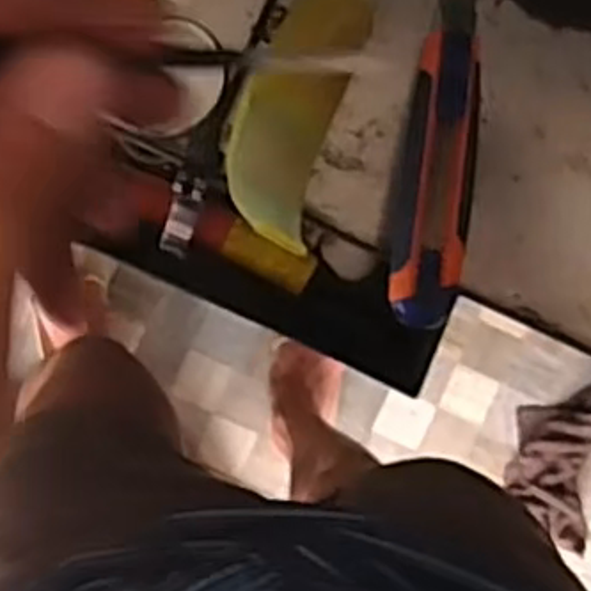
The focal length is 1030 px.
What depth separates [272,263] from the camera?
75.1cm

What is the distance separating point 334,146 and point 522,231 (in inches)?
4.12

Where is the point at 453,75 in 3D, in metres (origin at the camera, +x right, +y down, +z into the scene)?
(0.075, -0.105, 0.484)

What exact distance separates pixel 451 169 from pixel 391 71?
0.062m

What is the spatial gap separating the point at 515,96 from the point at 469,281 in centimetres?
9.5

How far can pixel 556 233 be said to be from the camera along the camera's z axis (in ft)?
1.705

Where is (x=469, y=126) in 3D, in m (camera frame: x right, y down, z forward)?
(0.083, -0.080, 0.484)

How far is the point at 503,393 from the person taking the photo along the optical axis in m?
1.446

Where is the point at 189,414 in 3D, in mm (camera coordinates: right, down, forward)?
(-145, 159, 1431)

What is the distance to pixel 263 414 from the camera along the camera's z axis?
140.8 centimetres

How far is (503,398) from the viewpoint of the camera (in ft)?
4.745

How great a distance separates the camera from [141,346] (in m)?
1.404

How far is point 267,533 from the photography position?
0.507 metres

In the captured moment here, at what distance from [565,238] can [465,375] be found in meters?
0.935

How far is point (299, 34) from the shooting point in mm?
460

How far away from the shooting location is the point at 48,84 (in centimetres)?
18.8
